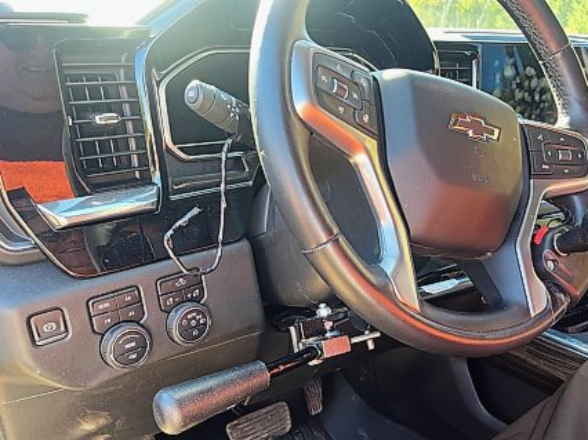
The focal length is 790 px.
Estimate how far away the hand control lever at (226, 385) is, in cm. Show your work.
Endpoints: (153, 409), (320, 354)
Actual span ≈ 19.9 cm
Apparent span = √((320 - 153)² + (409 - 354)²) = 176 px
Depth = focal length × actual span / apparent span = 790 × 19.9 / 176 = 89.3 cm
